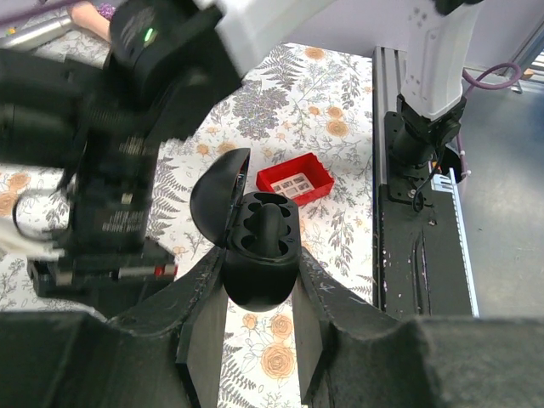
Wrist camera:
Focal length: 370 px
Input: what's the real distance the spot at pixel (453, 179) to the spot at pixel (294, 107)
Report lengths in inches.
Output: 11.9 inches
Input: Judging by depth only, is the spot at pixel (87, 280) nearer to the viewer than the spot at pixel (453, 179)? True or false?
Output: true
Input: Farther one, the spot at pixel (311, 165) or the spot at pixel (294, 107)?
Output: the spot at pixel (294, 107)
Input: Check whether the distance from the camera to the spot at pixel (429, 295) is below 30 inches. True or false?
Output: true
